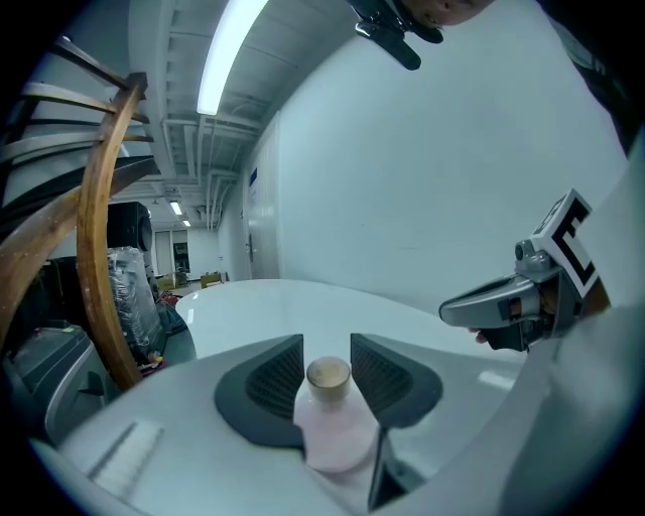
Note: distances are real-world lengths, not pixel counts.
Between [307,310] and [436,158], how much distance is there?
569 mm

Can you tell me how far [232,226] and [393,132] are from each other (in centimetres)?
282.8

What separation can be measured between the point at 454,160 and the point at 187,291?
18.742 feet

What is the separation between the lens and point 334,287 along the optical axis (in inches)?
25.19

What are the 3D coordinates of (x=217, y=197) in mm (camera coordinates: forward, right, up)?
(2530, -2126, 1227)

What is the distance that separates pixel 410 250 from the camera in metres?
0.417

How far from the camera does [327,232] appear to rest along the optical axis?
67.9 cm

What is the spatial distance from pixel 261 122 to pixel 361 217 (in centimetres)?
165.1

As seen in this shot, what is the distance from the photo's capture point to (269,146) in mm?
1074

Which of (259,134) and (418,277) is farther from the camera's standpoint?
(259,134)

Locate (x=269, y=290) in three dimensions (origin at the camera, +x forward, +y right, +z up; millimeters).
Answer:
(644, -245, -139)

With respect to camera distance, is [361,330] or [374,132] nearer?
[361,330]

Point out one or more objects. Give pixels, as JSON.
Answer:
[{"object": "bottle", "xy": [333, 428]}]

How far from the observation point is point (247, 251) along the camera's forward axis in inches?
67.26

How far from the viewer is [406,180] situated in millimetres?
397

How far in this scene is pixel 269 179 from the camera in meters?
1.099

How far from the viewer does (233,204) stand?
2.299 metres

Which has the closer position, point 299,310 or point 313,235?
point 299,310
